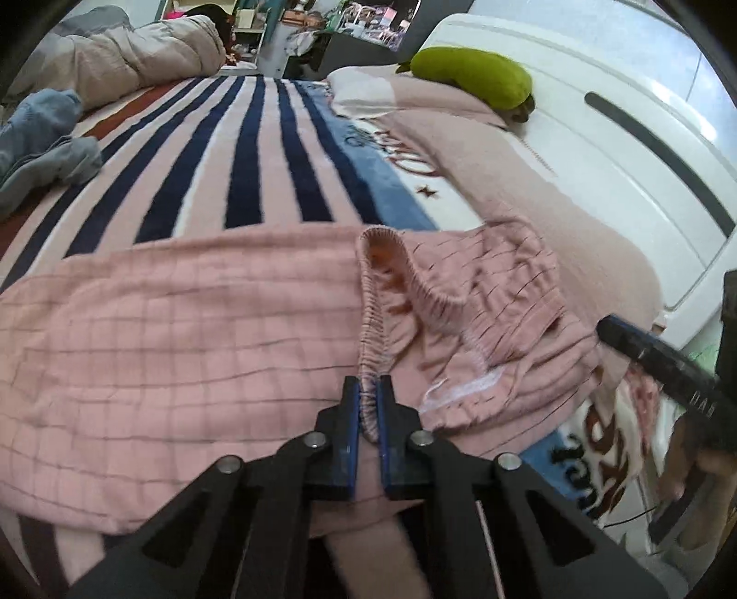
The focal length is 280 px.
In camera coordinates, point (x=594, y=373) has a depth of 7.4 inches.
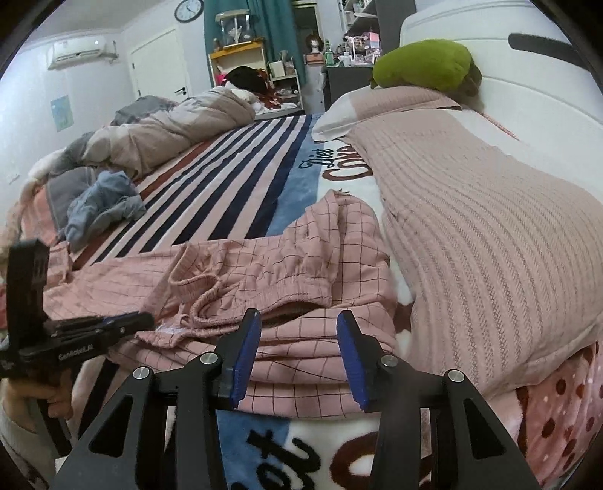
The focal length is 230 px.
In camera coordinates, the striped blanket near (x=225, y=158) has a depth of 25.9 inches.
